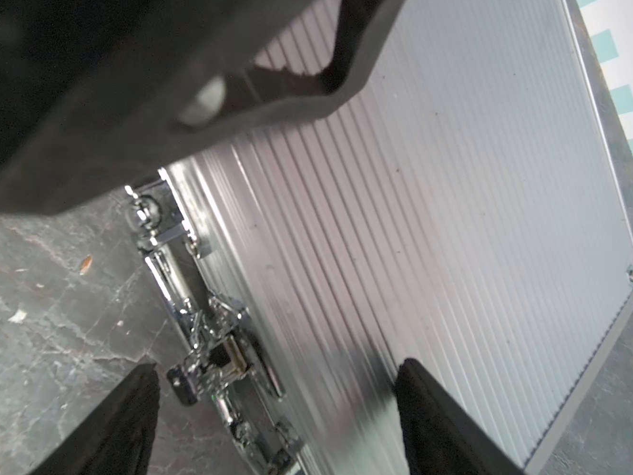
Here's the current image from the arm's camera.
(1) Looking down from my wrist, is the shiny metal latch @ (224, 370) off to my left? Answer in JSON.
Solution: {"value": true}
